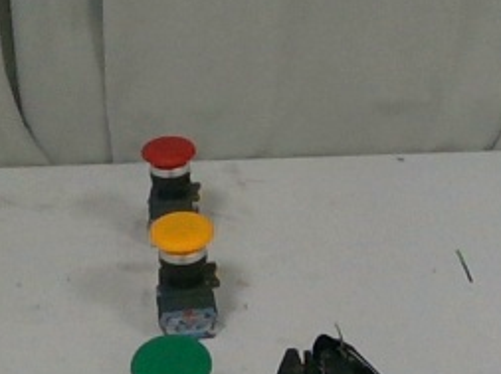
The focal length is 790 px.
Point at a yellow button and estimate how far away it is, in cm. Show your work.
Position in the image: (181, 232)
Endpoints: (151, 233), (212, 233)
Apparent span = 212 - 151 = 61 px
Real span ≈ 3.6 cm
Distance = focal length * real span / apparent span = 790 * 3.6 / 61 = 46.6 cm
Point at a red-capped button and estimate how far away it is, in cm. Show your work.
Position in the image: (167, 153)
Endpoints: (141, 153), (195, 153)
Apparent span = 195 - 141 = 54 px
Real span ≈ 3.7 cm
Distance = focal length * real span / apparent span = 790 * 3.7 / 54 = 54.1 cm
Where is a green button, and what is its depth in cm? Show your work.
Position in the image: (171, 365)
Endpoints: (131, 366), (210, 366)
Apparent span = 210 - 131 = 79 px
Real span ≈ 3.7 cm
Distance = focal length * real span / apparent span = 790 * 3.7 / 79 = 37.0 cm
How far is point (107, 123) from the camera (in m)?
0.659
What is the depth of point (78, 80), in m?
0.629
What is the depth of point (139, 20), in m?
0.594
